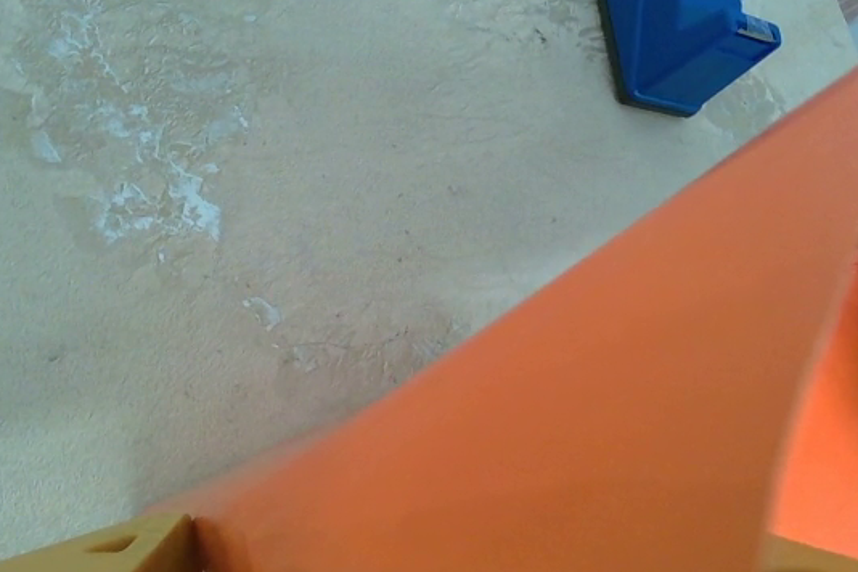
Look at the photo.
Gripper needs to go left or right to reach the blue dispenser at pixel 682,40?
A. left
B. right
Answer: B
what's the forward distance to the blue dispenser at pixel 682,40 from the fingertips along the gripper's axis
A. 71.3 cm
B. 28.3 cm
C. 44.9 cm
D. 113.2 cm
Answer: B
